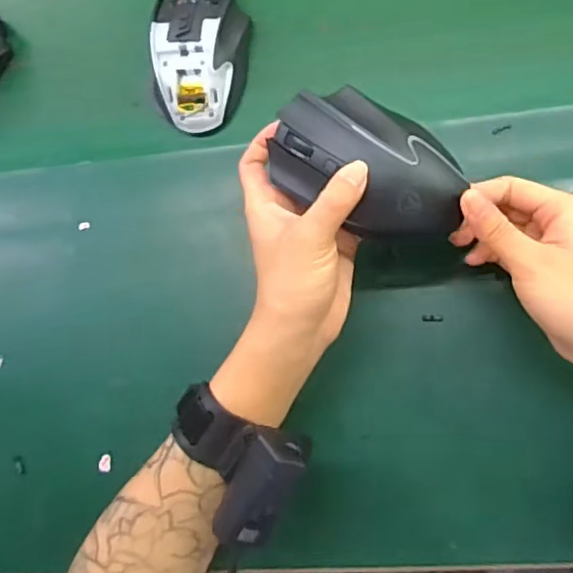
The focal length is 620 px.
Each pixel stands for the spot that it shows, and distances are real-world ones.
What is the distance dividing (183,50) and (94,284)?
0.613 ft

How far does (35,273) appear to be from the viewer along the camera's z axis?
497 millimetres

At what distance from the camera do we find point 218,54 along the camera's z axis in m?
0.452

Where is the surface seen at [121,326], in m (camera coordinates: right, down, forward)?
(-0.122, 0.029, 0.477)

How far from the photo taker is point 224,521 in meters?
0.361

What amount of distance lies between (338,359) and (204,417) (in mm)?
107

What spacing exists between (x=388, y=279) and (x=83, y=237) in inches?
9.39

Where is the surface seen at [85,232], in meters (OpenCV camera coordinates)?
(-0.154, -0.042, 0.492)

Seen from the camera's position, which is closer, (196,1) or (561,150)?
(561,150)

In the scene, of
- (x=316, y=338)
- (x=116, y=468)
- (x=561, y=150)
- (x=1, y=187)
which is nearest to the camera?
(x=316, y=338)

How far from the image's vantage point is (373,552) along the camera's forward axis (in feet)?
1.340

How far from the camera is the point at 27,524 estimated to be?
46.7cm

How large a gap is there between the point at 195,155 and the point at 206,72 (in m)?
0.073

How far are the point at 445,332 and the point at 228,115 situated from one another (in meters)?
0.227

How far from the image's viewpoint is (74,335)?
0.484 meters

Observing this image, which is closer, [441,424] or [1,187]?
[441,424]

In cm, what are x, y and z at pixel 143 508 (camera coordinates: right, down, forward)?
(-8.3, 13.0, 38.1)

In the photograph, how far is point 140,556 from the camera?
38.4 cm

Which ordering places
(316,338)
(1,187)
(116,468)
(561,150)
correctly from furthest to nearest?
(1,187), (116,468), (561,150), (316,338)

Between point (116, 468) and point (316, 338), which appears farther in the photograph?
point (116, 468)

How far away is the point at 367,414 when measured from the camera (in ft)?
1.391

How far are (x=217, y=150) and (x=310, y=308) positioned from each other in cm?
22.0

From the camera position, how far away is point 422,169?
344 millimetres
